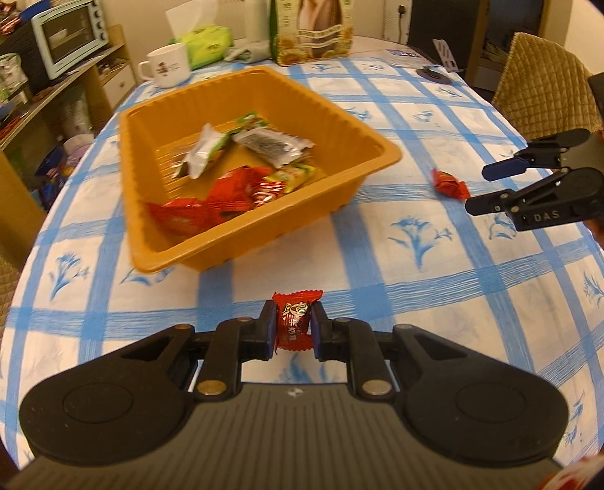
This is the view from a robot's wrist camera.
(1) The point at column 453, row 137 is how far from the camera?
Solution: About 13.5 inches from the camera.
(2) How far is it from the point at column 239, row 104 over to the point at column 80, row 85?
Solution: My estimate is 39.0 inches.
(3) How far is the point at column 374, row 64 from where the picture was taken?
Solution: About 20.6 inches from the camera.
